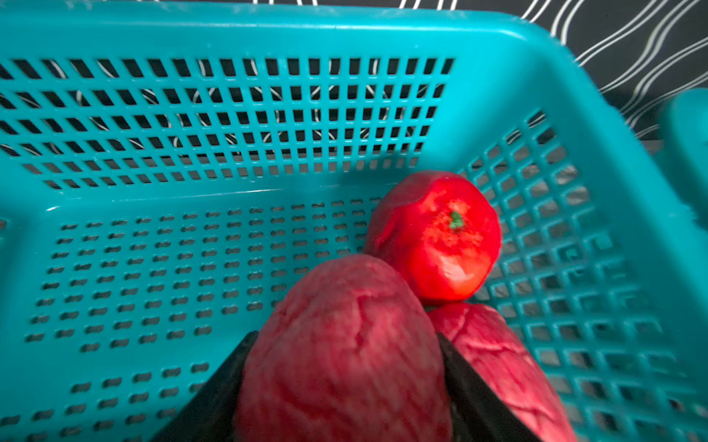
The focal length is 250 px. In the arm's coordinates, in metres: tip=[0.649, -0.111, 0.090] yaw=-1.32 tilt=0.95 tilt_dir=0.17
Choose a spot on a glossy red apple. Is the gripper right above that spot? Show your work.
Glossy red apple: pixel (436, 236)
Going straight down, the gripper lands at: (349, 348)
Gap right in the picture ≈ 0.040 m
Gap up in the picture ≈ 0.043 m
Picture right, in the arm's axes = (cos(yaw), sin(yaw)) = (cos(-1.32), sin(-1.32)) = (0.248, -0.969)
Picture up, in the arm's axes = (-sin(yaw), cos(yaw)) = (0.969, 0.248)
Move = gap right × picture right + gap up × picture up = 0.040 × (0.248, -0.969) + 0.043 × (0.969, 0.248) = (0.052, -0.028) m
Goal = tip + move = (0.649, -0.111) + (0.052, -0.028) = (0.701, -0.139) m
Length of the move = √(0.052² + (-0.028)²) = 0.059 m
Lined up (within 0.02 m)? 0.059 ≥ 0.02, so no
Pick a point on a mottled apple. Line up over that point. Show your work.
Mottled apple: pixel (342, 306)
Going straight down, the gripper lands at: (349, 348)
Gap right in the picture ≈ -0.006 m
Gap up in the picture ≈ 0.010 m
Picture right, in the arm's axes = (cos(yaw), sin(yaw)) = (cos(-1.32), sin(-1.32)) = (0.248, -0.969)
Picture up, in the arm's axes = (-sin(yaw), cos(yaw)) = (0.969, 0.248)
Move = gap right × picture right + gap up × picture up = -0.006 × (0.248, -0.969) + 0.010 × (0.969, 0.248) = (0.008, 0.008) m
Goal = tip + move = (0.649, -0.111) + (0.008, 0.008) = (0.657, -0.103) m
Length of the move = √(0.008² + 0.008²) = 0.011 m
Lined up already (within 0.02 m)? 0.011 < 0.02, so yes
